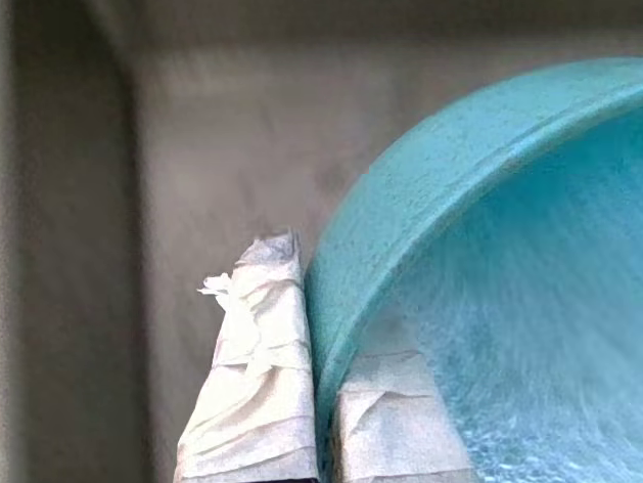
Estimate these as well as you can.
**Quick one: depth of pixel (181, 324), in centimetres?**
About 40.3 cm.

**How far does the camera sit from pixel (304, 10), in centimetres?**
About 37.7 cm.

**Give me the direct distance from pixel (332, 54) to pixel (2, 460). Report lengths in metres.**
About 0.321 m.

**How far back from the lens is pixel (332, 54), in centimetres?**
About 42.7 cm.

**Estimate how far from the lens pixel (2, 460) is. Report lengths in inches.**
About 7.1 in.

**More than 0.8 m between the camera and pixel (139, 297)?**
No.

